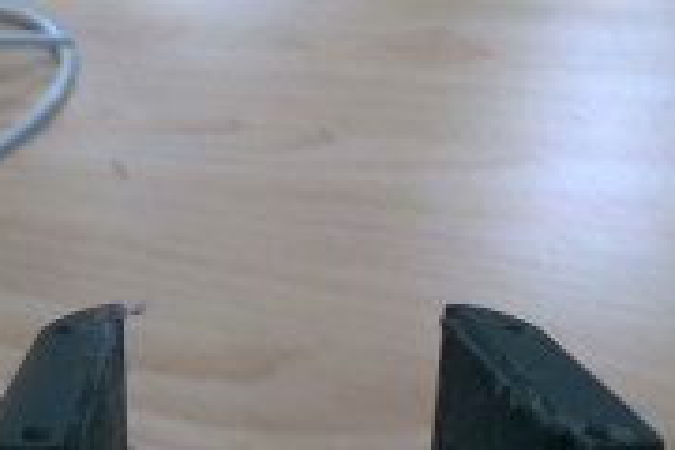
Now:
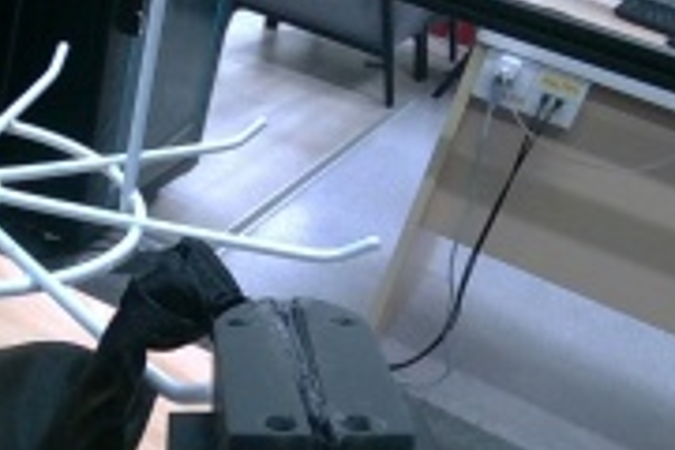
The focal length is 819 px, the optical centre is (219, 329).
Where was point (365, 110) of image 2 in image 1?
out of view
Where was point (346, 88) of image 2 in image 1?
out of view
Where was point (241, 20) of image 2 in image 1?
out of view
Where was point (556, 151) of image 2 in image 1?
out of view
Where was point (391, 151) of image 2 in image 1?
out of view
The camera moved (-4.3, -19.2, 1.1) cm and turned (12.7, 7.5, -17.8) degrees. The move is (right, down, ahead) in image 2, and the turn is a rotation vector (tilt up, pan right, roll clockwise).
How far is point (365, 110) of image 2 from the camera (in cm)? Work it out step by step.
In image 1: out of view, so can't triangulate
Depth by eye ≈ 302.5 cm
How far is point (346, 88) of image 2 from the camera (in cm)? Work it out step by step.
In image 1: out of view, so can't triangulate
Depth by eye ≈ 320.2 cm
